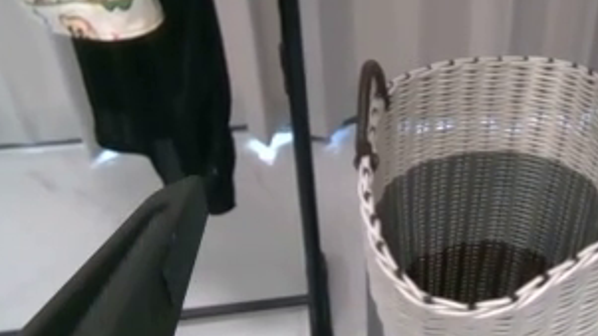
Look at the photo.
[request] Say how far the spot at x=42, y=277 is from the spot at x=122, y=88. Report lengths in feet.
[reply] 1.9
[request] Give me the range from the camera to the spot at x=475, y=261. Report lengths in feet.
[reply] 3.2
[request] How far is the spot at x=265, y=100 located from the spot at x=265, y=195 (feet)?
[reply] 1.0
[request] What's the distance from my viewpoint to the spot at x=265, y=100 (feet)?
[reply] 5.4
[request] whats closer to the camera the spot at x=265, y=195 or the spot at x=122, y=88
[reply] spot at x=122, y=88
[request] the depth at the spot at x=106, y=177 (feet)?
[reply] 5.1
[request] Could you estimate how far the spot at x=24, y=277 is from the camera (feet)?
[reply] 4.2
